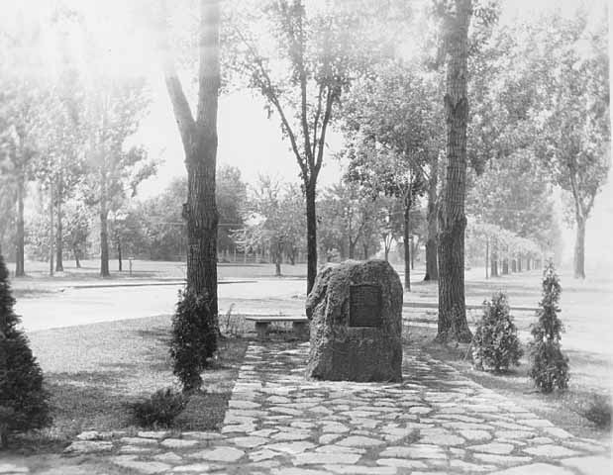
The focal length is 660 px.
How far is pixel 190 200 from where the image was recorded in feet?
36.6

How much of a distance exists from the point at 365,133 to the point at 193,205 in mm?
8292

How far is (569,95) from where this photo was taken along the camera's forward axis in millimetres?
9289

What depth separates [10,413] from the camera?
471cm

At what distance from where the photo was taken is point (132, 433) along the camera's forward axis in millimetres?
5348

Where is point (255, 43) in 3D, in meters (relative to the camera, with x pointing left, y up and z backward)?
(1.20, 4.54, -15.45)

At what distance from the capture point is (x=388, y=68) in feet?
59.0

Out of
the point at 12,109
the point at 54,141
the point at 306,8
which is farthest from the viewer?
the point at 306,8

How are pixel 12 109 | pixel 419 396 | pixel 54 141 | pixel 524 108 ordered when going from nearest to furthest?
pixel 12 109
pixel 419 396
pixel 54 141
pixel 524 108

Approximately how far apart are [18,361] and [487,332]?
6.22m

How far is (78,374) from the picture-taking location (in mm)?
8344

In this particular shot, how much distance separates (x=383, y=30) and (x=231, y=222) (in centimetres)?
558

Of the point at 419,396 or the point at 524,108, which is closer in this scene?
the point at 419,396

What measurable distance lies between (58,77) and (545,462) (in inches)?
257

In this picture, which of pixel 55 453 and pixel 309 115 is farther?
pixel 309 115

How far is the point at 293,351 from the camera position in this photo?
10.9 meters

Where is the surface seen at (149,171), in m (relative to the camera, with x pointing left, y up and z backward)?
(2.44, 1.02, -10.27)

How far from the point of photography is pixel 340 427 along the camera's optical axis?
18.6 ft

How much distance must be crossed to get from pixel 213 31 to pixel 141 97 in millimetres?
1744

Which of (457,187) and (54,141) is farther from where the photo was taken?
(457,187)

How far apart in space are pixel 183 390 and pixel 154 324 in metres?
7.22

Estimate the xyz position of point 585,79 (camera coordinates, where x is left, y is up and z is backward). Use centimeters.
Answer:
(-294, 166, -696)

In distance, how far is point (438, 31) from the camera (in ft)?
39.3
